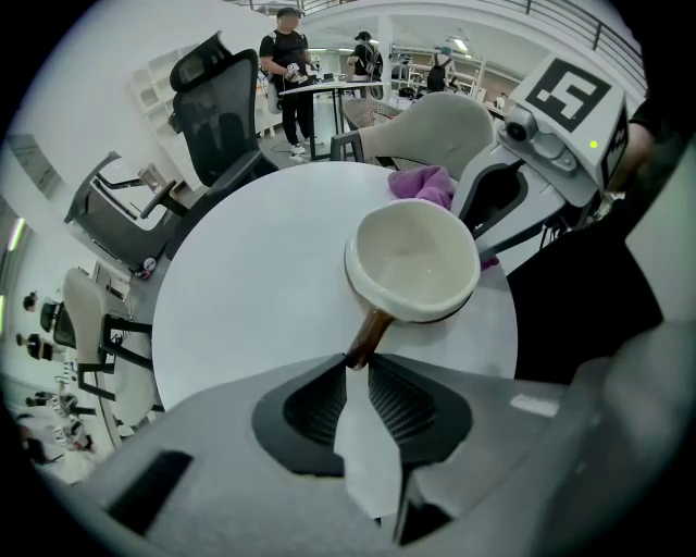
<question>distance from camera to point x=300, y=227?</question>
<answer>Estimated at 0.211 m.</answer>
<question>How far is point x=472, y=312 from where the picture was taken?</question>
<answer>Roughly 0.159 m from the viewpoint.</answer>
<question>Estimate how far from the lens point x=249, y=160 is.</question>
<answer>0.389 m or so.</answer>
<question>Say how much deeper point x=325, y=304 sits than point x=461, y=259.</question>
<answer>by 0.046 m</answer>
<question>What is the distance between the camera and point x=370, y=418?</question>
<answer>The camera is 0.122 m from point x=370, y=418.</answer>
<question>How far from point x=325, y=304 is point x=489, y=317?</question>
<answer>My estimate is 0.188 m.</answer>
